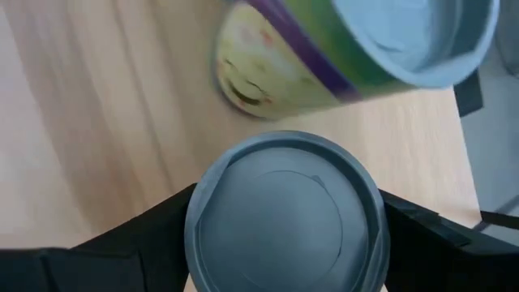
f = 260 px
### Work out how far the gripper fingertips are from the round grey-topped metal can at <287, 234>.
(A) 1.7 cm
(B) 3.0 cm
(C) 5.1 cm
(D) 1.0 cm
(B) 3.0 cm

